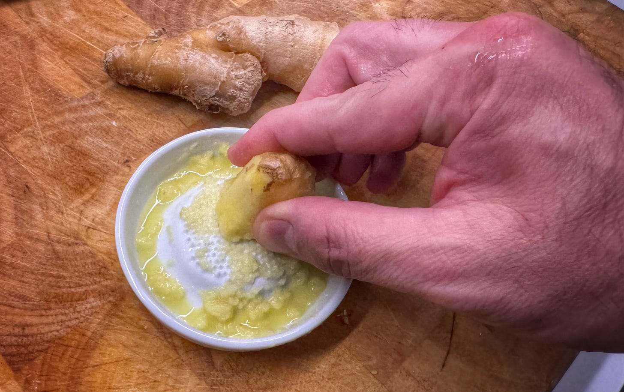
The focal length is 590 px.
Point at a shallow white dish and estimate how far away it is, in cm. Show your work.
Position in the image: (130, 255)
Edge pixels: (135, 172), (285, 342)
Apparent span = √((285 - 135)² + (342 - 172)²) = 227 px
True span ≈ 9.0 cm
Depth = focal length · true span / apparent span = 590 · 9.0 / 227 = 23.4 cm
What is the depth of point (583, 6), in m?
0.319
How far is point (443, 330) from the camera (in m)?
0.245
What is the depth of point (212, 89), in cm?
27.5
